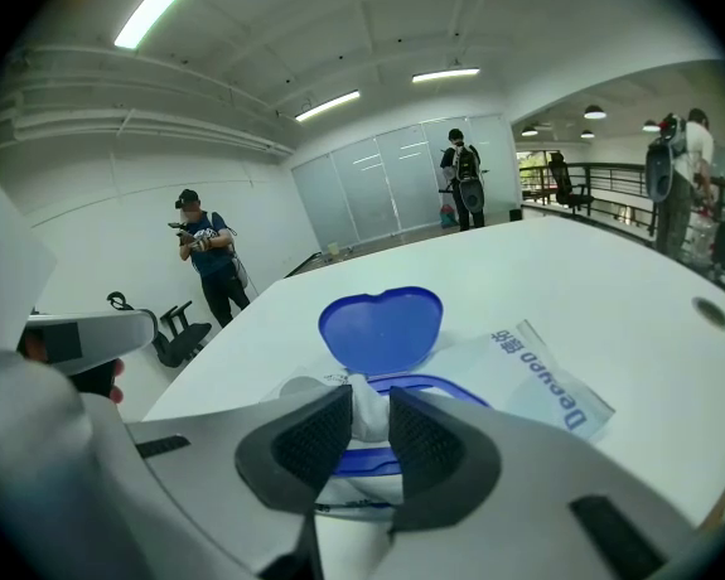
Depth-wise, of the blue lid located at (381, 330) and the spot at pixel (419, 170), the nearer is the blue lid located at (381, 330).
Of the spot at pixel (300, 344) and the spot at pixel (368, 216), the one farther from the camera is the spot at pixel (368, 216).
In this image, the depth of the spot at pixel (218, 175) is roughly 2.497 m.
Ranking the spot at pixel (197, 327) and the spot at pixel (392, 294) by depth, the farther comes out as the spot at pixel (197, 327).
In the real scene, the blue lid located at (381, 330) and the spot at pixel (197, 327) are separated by 2.191 m, point to point.
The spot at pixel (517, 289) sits 0.197 m from the camera.
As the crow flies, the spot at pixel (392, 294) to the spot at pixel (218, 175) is 3.856 m.
